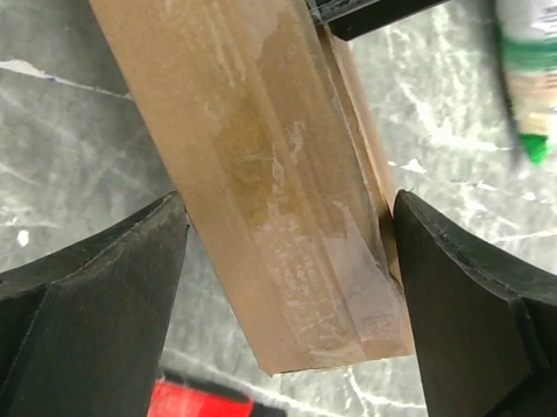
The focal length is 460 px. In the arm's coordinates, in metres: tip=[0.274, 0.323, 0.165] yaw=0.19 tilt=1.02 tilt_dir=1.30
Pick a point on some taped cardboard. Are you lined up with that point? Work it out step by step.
Taped cardboard: at (248, 100)
Spot straight below the gripper: (289, 202)
Error right in the picture ≈ -0.018 m
Error up in the picture ≈ 0.031 m
Picture right, in the arm's axes = (cos(yaw), sin(yaw)) = (cos(0.19), sin(0.19)) = (0.982, 0.189)
Picture up, in the arm's axes = (-sin(yaw), cos(yaw)) = (-0.189, 0.982)
Move = error right × picture right + error up × picture up = -0.018 × (0.982, 0.189) + 0.031 × (-0.189, 0.982) = (-0.024, 0.027) m
Goal = tip + move = (0.274, 0.323) + (-0.024, 0.027) = (0.250, 0.350) m
Length of the move = √((-0.024)² + 0.027²) = 0.036 m
Lined up (within 0.02 m)? 0.036 ≥ 0.02, so no
